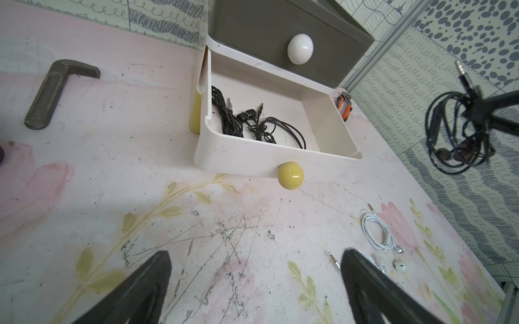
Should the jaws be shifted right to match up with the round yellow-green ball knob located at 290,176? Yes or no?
Yes
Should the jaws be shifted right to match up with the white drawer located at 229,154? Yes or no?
No
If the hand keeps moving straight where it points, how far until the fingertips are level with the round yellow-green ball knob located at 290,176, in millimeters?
100 mm
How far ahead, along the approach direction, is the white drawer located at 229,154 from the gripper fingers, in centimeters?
9 cm
